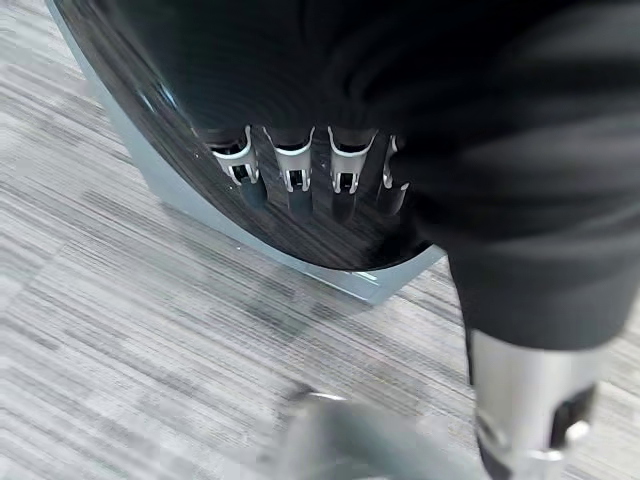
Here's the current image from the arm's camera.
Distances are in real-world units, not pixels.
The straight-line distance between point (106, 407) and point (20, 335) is 22.5 cm.
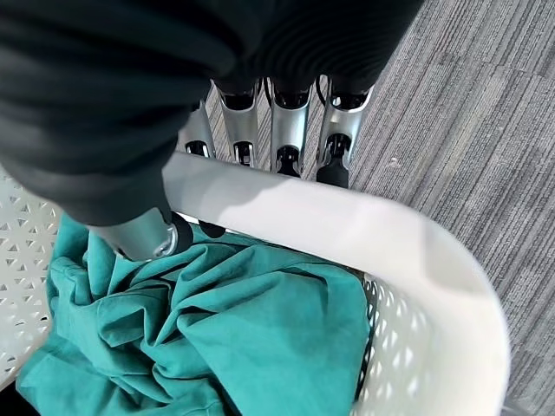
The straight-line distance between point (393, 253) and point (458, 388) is 4.0 cm.
